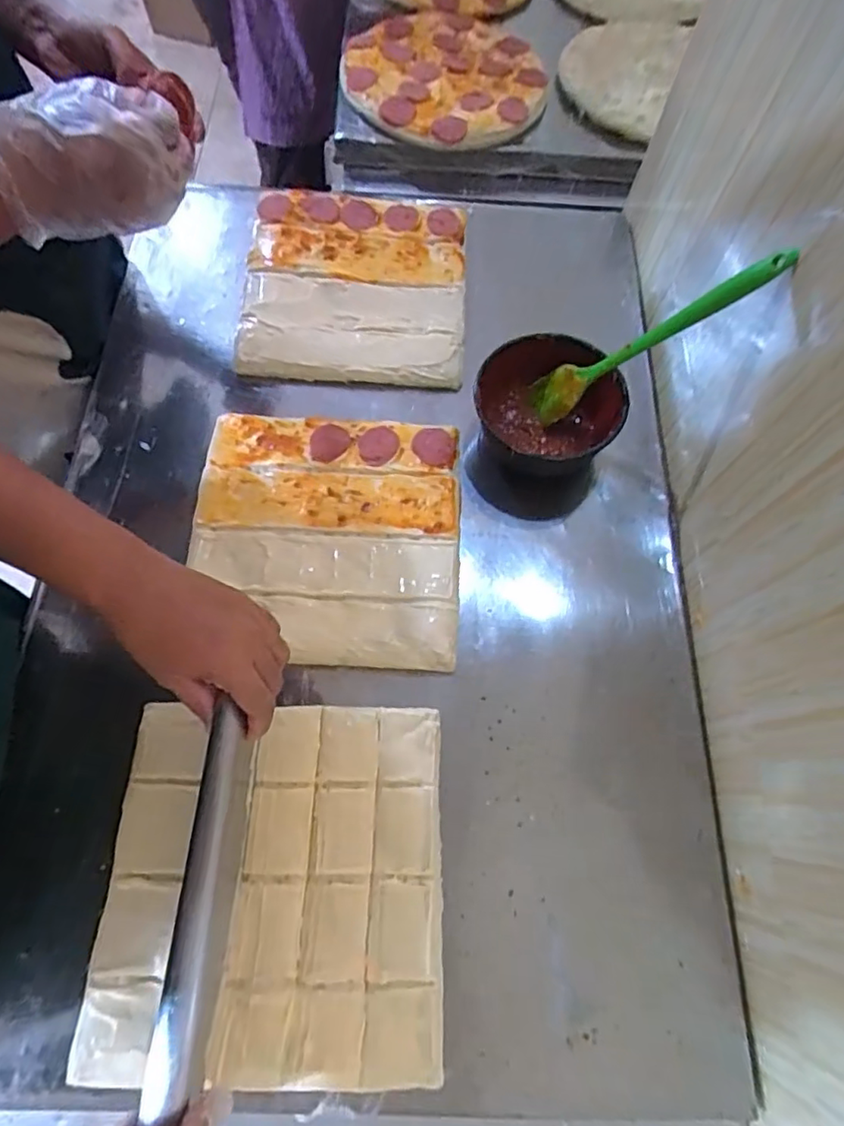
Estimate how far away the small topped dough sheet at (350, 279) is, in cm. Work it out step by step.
Edge pixels: (243, 294), (465, 294)
Physical size ~ 25.1 cm
Size in the image = 465 - 243 = 222 px
Focal length ~ 580 px
Depth = focal length * physical size / size in the image = 580 * 25.1 / 222 = 65.6 cm
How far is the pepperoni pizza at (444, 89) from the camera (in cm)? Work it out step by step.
Edge pixels: (340, 60), (546, 102)
Physical size ~ 29.4 cm
Size in the image = sqrt((546 - 340)**2 + (102 - 60)**2) = 210 px
Depth = focal length * physical size / size in the image = 580 * 29.4 / 210 = 81.2 cm
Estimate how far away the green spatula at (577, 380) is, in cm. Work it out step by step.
Edge pixels: (534, 419), (794, 250)
Physical size ~ 27.2 cm
Size in the image = sqrt((794 - 534)**2 + (419 - 250)**2) = 310 px
Depth = focal length * physical size / size in the image = 580 * 27.2 / 310 = 50.9 cm
